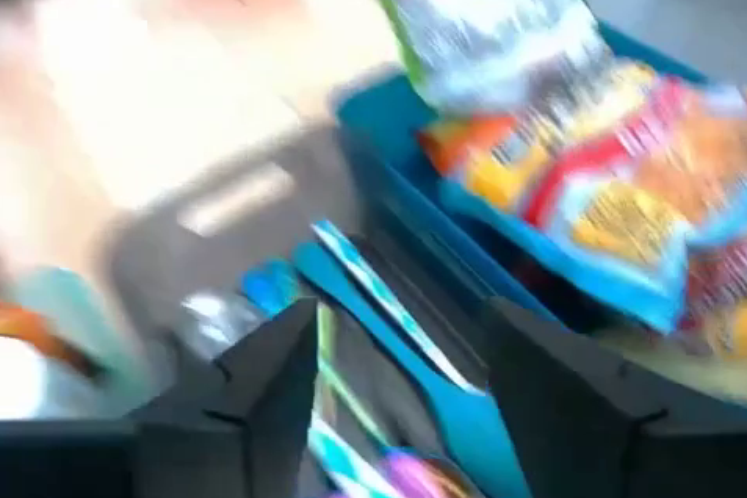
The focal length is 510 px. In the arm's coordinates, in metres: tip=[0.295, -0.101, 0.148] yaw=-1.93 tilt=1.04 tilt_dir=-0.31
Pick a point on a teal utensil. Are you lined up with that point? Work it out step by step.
Teal utensil: at (470, 425)
Going straight down, the gripper lands at: (401, 477)
Error right in the image ~ 0.033 m
Error up in the image ~ 0.022 m
Image right, in the arm's axes = (cos(yaw), sin(yaw)) = (cos(-1.93), sin(-1.93)) = (-0.352, -0.936)
Image up, in the arm's axes = (-sin(yaw), cos(yaw)) = (0.936, -0.352)
Move = error right * image right + error up * image up = 0.033 * (-0.352, -0.936) + 0.022 * (0.936, -0.352) = (0.009, -0.039) m
New position = tip + move = (0.295, -0.101) + (0.009, -0.039) = (0.304, -0.140) m
Length of the move = sqrt(0.009**2 + (-0.039)**2) = 0.040 m
Lined up (within 0.02 m)? 0.040 >= 0.02, so no
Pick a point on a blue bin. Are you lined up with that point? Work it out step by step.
Blue bin: at (384, 111)
Going straight down, the gripper lands at: (401, 477)
Error right in the image ~ 0.002 m
Error up in the image ~ 0.199 m
Image right, in the arm's axes = (cos(yaw), sin(yaw)) = (cos(-1.93), sin(-1.93)) = (-0.352, -0.936)
Image up, in the arm's axes = (-sin(yaw), cos(yaw)) = (0.936, -0.352)
Move = error right * image right + error up * image up = 0.002 * (-0.352, -0.936) + 0.199 * (0.936, -0.352) = (0.186, -0.072) m
New position = tip + move = (0.295, -0.101) + (0.186, -0.072) = (0.481, -0.173) m
Length of the move = sqrt(0.186**2 + (-0.072)**2) = 0.199 m
Lined up (within 0.02 m)? 0.199 >= 0.02, so no
